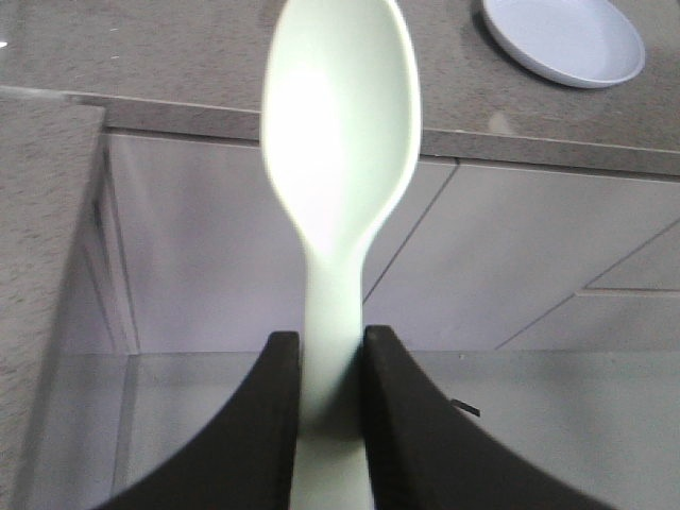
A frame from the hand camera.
Measured from the camera, the spot at pixel (380, 351) is 10.4 cm away.
Comparing the mint-green spoon at (337, 159) and the spot at pixel (386, 446), the more distant object is the mint-green spoon at (337, 159).
Judging by eye, the spot at pixel (677, 108) is 68.0 cm from the camera.
Of the spot at pixel (621, 448) and the spot at pixel (443, 197), the shallower in depth is the spot at pixel (443, 197).
The camera sees the spot at pixel (313, 235) at a depth of 12.9 cm.
The distance between the lens and the spot at pixel (112, 318) is 86.6 cm.
